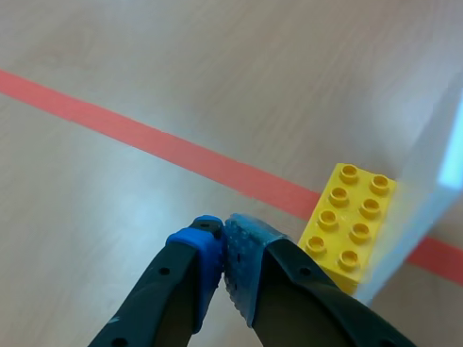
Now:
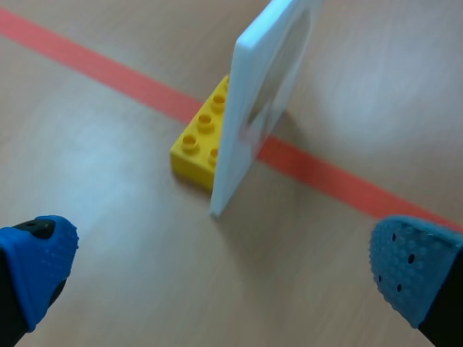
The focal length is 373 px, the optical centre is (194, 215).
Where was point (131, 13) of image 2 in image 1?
[223, 101]
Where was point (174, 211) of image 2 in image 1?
hidden
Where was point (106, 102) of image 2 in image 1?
[212, 196]
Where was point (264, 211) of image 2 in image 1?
[398, 310]
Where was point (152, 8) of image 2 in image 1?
[243, 93]
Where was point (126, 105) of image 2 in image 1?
[233, 198]
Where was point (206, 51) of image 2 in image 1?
[305, 134]
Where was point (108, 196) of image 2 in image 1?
hidden
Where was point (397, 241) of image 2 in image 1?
on the gripper
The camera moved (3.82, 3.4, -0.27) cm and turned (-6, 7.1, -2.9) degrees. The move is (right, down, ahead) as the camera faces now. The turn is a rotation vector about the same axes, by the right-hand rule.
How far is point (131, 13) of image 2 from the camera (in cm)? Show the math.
Match in image 1: (223, 101)
Lens distortion: small
Without the rotation = (223, 101) rotated by (6, -7.1, 2.9) degrees = (184, 58)
Shift in x = 184 - 131 = 53 px
Pixels from centre = 184 - 194 = -10 px
Depth = (focal length × move right - pixels from centre × move ahead) / shift = (373 × 3.82 - (-10) × (-0.27)) / 53 = (1424.86 - 2.7) / 53 = 1422.16 / 53 = 26.8 cm
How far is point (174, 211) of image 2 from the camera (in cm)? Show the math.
Match in image 1: hidden, so can't triangulate
Depth by eye ≈ 19.7 cm
